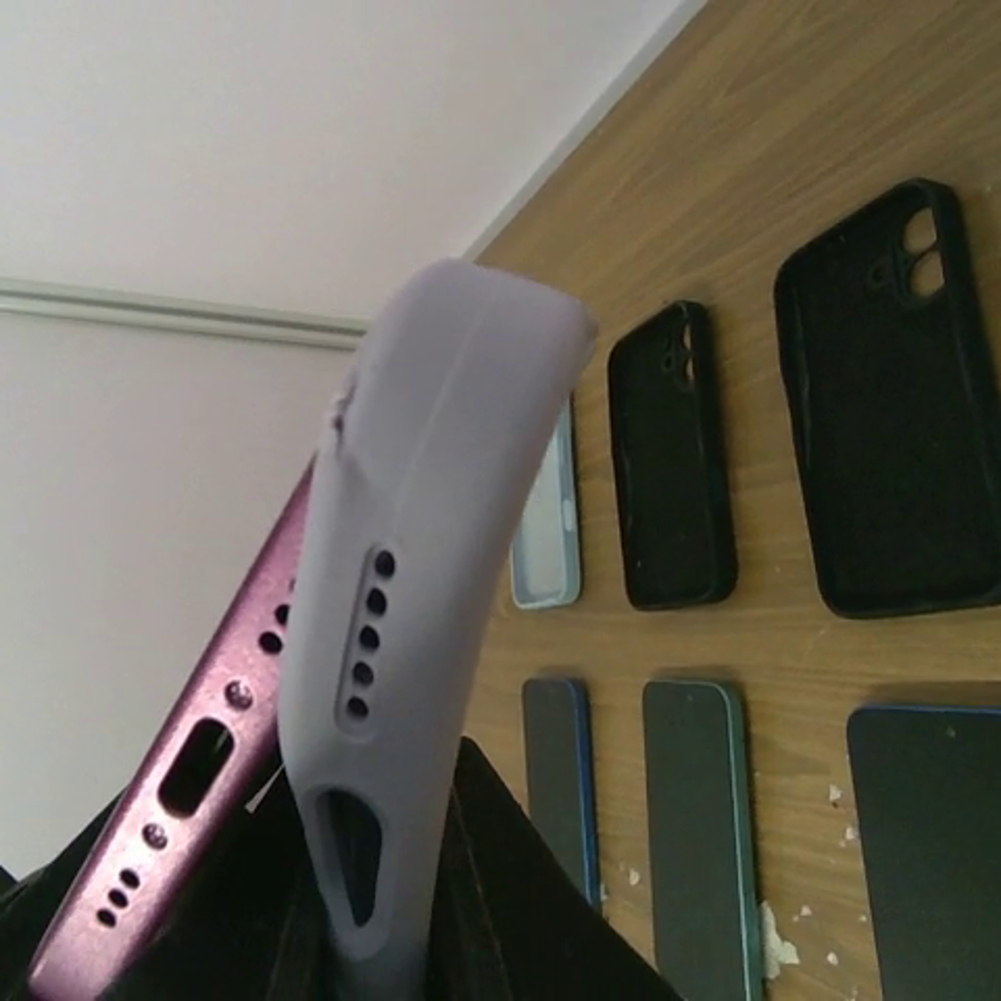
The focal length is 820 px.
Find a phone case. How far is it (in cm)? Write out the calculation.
Location: (906, 457)
Edge pixels: (851, 214), (935, 610)
Size in pixels = √((935 − 851)² + (610 − 214)²) = 405 px
Actual size ≈ 15.3 cm
Depth = focal length × actual size ÷ size in pixels = 820 × 15.3 ÷ 405 = 31.0 cm
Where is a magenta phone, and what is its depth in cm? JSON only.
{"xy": [215, 749], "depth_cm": 6.4}
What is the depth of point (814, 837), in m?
0.324
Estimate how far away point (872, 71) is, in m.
0.316
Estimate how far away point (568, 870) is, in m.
0.482
